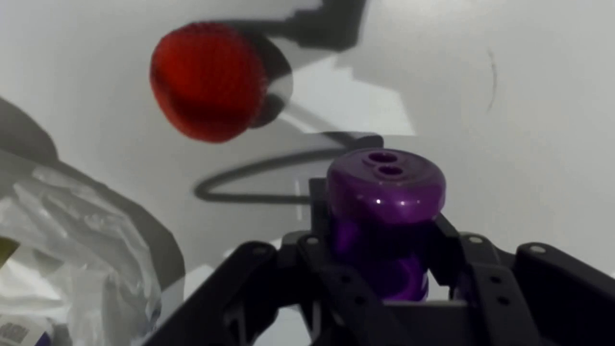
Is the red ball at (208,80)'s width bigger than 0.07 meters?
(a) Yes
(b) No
b
